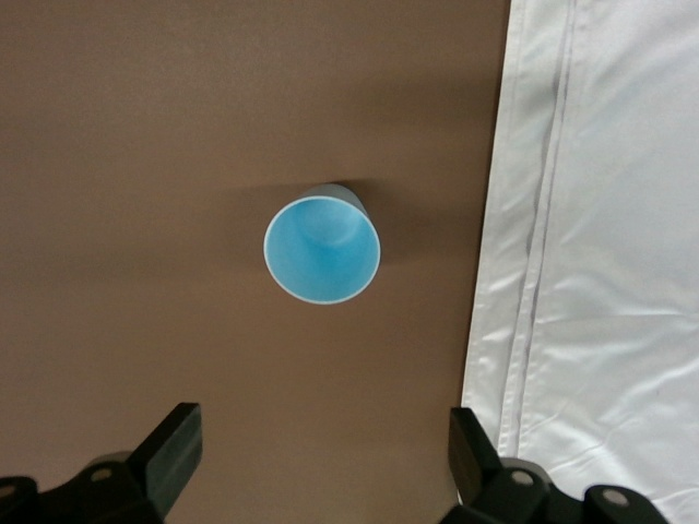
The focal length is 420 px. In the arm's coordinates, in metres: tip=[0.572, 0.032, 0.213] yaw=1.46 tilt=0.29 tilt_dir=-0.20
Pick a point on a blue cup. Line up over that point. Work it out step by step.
Blue cup: pixel (321, 240)
Going straight down, the gripper lands at: (345, 259)
Offset right in the image: about -0.021 m
Offset up in the image: about 0.006 m
Image right, in the arm's axes = (cos(yaw), sin(yaw)) = (cos(1.46), sin(1.46)) = (0.111, 0.994)
Image up, in the arm's axes = (-sin(yaw), cos(yaw)) = (-0.994, 0.111)
Move = offset right * image right + offset up * image up = -0.021 * (0.111, 0.994) + 0.006 * (-0.994, 0.111) = (-0.008, -0.020) m
Goal = tip + move = (0.572, 0.032) + (-0.008, -0.020) = (0.564, 0.012) m
Distance to move = sqrt((-0.008)^2 + (-0.020)^2) = 0.022 m
Already lined up (within 0.02 m)? 0.022 >= 0.02, so no
